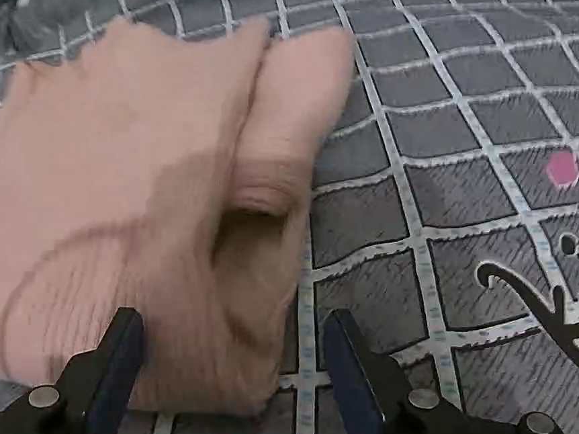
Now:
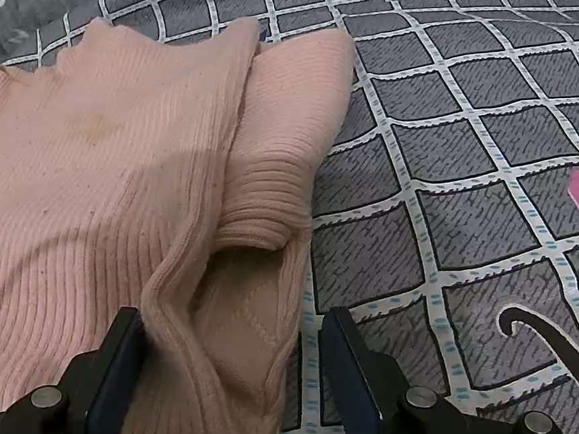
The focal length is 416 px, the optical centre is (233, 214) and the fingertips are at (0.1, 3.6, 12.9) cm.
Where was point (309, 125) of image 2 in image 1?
[311, 115]
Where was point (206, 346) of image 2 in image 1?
[217, 299]
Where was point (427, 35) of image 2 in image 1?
[424, 31]
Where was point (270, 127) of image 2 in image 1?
[276, 116]
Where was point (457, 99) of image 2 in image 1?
[448, 87]
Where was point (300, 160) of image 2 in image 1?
[303, 144]
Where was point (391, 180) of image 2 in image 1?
[382, 157]
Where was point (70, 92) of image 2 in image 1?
[94, 86]
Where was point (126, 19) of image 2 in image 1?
[145, 16]
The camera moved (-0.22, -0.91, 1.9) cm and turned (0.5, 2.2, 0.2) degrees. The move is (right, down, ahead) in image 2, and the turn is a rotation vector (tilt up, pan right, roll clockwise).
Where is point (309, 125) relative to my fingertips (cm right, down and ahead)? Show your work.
Same point in image 1: (311, 115)
Lens distortion: small
With the camera's turn undone = (311, 115) rotated by (-0.5, -2.2, -0.2) degrees = (294, 119)
Disparity in x = 294 − 309 = -15 px
Pixels from centre = 294 − 233 = 61 px
Depth = (focal length × move right − pixels from centre × move ahead) ÷ disparity = (416 × (-0.22) − 61 × 1.9) ÷ (-15) = (-91.52 − 115.9) ÷ (-15) = -207.42 ÷ (-15) = 13.8 cm
Right of the camera = (x − centre x) × depth ÷ focal length = (309 − 233) × 13.8 ÷ 416 = 2.5 cm
Down from the camera = (y − centre y) × depth ÷ focal length = (125 − 214) × 13.8 ÷ 416 = -3.0 cm
Offset = (right, down, depth) − fingertips = (2.5, -3.0, 13.8) − (0.1, 3.6, 12.9) = (2.4, -6.6, 0.9) cm
If I closed now, would that point be between the fingertips? no
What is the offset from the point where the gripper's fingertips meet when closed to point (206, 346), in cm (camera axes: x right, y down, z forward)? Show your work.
Same point in image 1: (217, 299)
Lens distortion: too large to triangulate
Depth ≈ 11.3 cm
Right of the camera = (x − centre x) × depth ÷ focal length = (206 − 233) × 11.3 ÷ 416 = -0.7 cm
Down from the camera = (y − centre y) × depth ÷ focal length = (346 − 214) × 11.3 ÷ 416 = 3.6 cm
Offset = (right, down, depth) − fingertips = (-0.7, 3.6, 11.3) − (0.1, 3.6, 12.9) = (-0.8, 0.0, -1.6) cm
If I closed now, would that point be between the fingertips? yes
